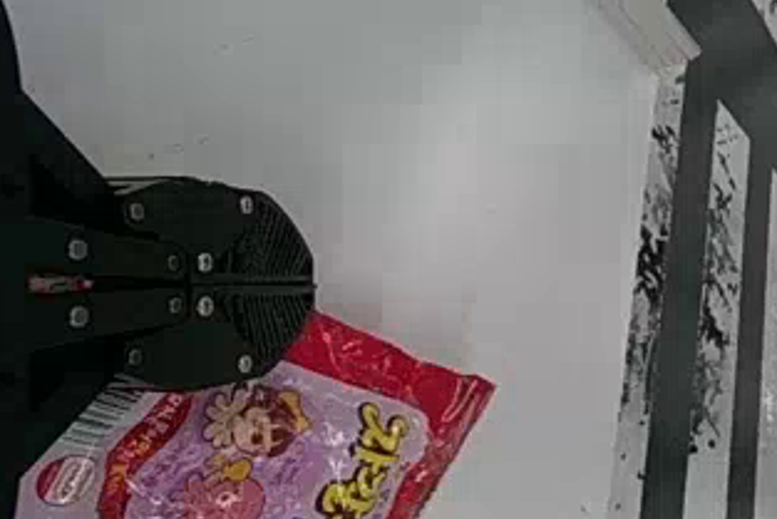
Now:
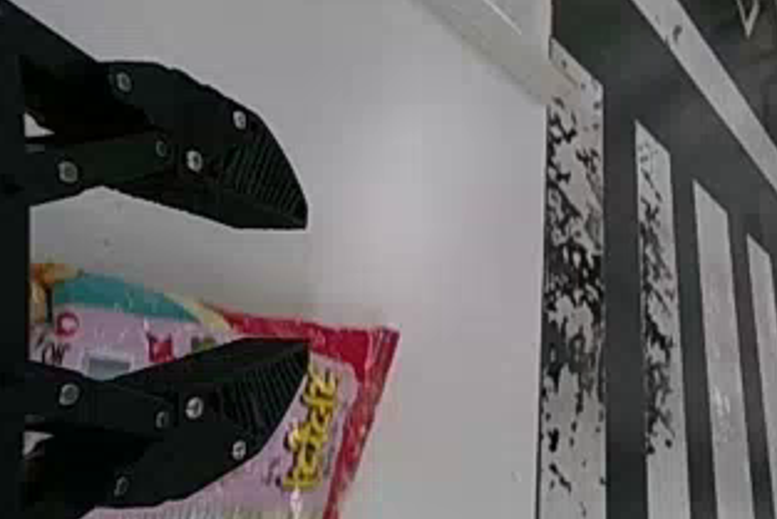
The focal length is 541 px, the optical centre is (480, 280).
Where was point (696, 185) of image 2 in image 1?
[774, 174]
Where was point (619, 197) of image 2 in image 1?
[691, 181]
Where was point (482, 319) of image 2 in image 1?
[567, 327]
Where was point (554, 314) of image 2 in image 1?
hidden
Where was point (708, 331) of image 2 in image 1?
[768, 332]
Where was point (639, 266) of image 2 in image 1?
[703, 257]
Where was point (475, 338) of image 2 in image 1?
[557, 350]
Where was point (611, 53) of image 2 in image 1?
[701, 23]
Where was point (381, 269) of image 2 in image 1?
[460, 263]
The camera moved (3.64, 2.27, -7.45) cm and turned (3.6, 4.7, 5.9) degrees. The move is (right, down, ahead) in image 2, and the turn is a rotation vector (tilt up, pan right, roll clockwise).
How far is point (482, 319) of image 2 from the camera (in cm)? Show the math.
Match in image 1: (567, 327)
Lens distortion: small
Corrected for the turn = (567, 327) rotated by (-3.6, -4.7, -5.9) degrees = (529, 354)
Disparity in x = 529 − 482 = 47 px
Pixels from centre = 529 − 480 = 49 px
Depth = (focal length × move right − pixels from centre × move ahead) / disparity = (541 × 3.64 − 49 × (-7.45)) / 47 = (1969.24 − (-365.05)) / 47 = 2334.29 / 47 = 49.7 cm
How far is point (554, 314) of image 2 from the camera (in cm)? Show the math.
Match in image 1: hidden, so can't triangulate
Depth ≈ 189.5 cm
